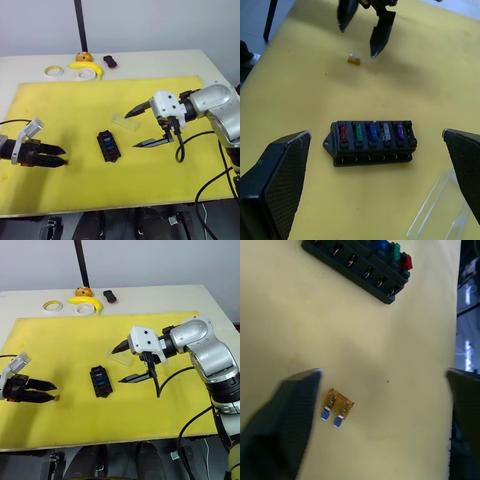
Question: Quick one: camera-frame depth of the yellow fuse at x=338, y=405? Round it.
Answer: The camera is 12 cm from the yellow fuse at x=338, y=405.

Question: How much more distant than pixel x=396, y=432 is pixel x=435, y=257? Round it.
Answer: Depth difference is 16 cm.

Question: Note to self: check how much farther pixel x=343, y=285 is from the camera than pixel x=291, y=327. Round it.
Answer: Something like 4 cm.

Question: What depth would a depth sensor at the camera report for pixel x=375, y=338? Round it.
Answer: About 17 cm from the camera.

